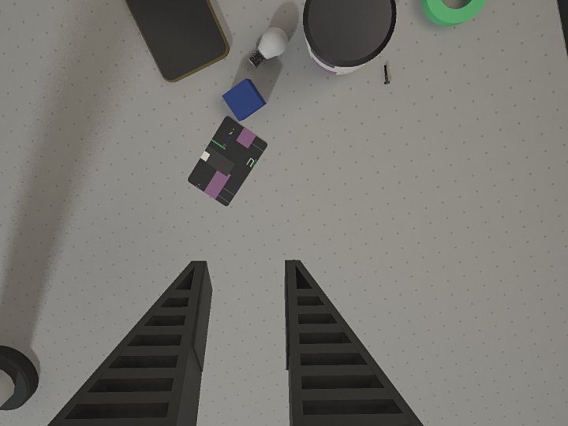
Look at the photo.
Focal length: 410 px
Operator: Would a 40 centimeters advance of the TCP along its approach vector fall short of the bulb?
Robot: Nope
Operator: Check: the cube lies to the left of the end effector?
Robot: Yep
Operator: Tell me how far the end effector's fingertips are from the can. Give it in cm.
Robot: Roughly 21.8 centimeters
